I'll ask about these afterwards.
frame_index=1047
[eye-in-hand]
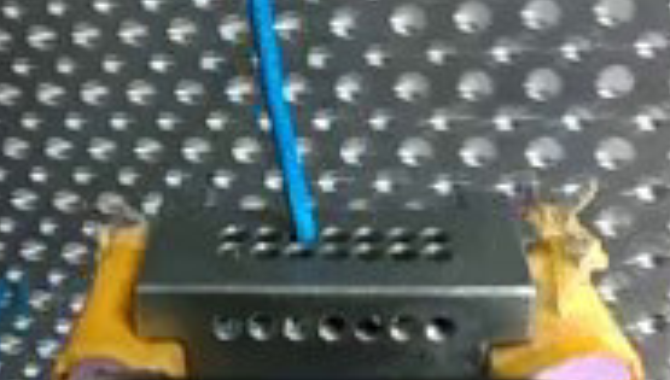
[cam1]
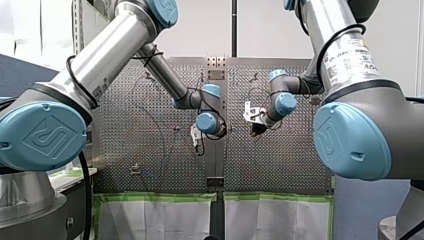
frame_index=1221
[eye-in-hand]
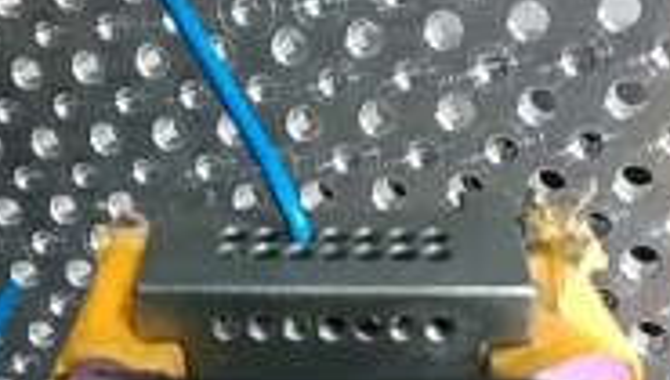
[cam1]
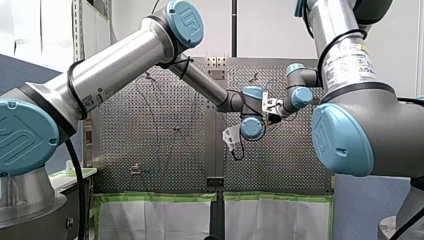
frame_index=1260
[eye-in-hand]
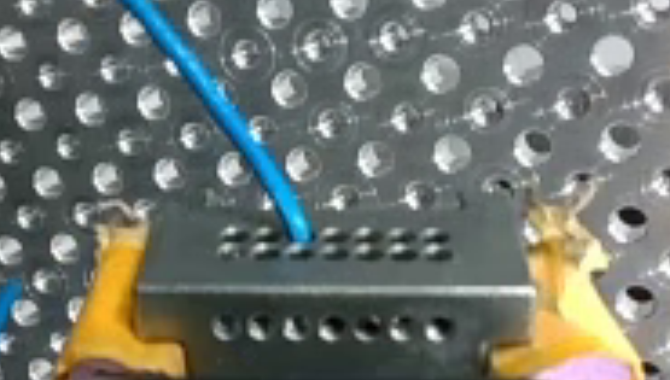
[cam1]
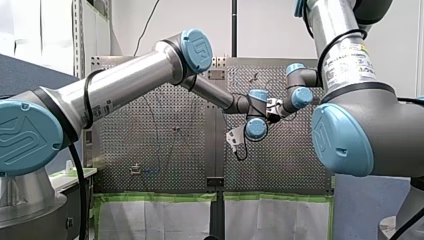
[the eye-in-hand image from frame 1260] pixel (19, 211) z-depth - 32 cm.
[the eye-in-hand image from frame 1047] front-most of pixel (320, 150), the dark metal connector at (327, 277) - The dark metal connector at (327, 277).
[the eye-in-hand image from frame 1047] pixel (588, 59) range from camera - 30 cm.
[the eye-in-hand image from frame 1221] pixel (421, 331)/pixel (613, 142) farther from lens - Pixel (613, 142).
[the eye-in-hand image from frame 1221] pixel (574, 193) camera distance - 26 cm.
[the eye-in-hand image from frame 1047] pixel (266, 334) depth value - 12 cm.
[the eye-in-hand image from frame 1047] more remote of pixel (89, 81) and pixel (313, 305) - Pixel (89, 81).
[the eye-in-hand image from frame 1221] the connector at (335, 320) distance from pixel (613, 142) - 15 cm.
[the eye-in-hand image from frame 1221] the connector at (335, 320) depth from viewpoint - 12 cm.
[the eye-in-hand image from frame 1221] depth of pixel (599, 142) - 25 cm.
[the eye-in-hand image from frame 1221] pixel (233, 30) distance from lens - 28 cm.
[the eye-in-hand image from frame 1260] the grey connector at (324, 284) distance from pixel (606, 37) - 15 cm.
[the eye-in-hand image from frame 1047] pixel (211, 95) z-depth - 36 cm.
